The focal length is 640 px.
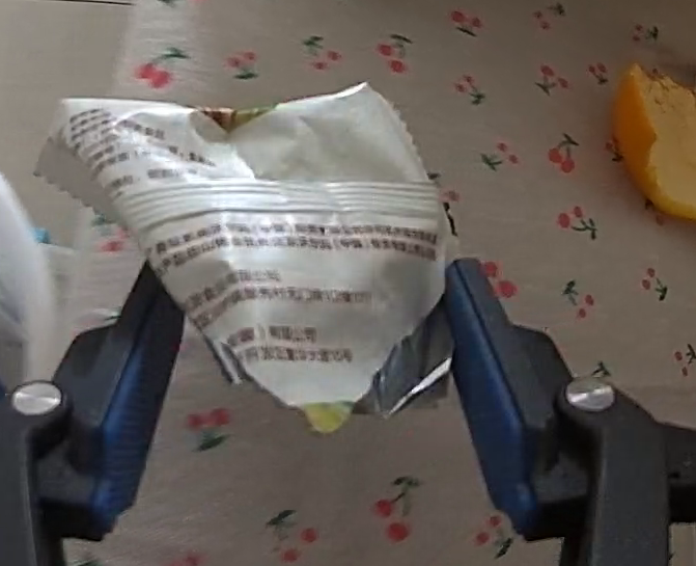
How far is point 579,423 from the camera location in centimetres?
8.1

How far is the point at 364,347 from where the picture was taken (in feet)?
0.322

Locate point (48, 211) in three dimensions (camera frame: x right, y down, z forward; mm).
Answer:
(-247, -50, 486)

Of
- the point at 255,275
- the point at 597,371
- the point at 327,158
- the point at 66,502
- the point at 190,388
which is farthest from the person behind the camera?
the point at 597,371

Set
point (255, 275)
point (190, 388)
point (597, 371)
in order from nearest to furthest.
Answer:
1. point (255, 275)
2. point (190, 388)
3. point (597, 371)

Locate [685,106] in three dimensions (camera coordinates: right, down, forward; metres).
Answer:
(0.144, -0.066, 0.236)

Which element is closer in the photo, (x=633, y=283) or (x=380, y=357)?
(x=380, y=357)

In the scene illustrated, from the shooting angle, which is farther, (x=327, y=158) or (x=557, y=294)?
(x=557, y=294)

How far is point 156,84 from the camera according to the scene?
18.9 centimetres

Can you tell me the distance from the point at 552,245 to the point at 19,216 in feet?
0.577

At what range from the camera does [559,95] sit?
0.244 m

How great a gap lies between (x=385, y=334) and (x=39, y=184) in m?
0.478

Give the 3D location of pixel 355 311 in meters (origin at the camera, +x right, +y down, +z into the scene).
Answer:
(0.001, 0.004, 0.100)

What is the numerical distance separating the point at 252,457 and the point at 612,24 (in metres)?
0.222

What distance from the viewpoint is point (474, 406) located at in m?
0.099

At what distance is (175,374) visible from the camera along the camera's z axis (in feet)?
0.535

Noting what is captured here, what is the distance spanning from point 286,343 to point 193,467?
83 mm

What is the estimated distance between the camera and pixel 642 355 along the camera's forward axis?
21.1cm

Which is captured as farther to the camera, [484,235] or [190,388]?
[484,235]

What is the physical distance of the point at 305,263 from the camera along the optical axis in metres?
0.099

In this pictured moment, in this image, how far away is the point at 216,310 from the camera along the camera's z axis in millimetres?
91

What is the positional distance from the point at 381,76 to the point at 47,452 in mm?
179

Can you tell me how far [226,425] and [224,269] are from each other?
0.270 feet
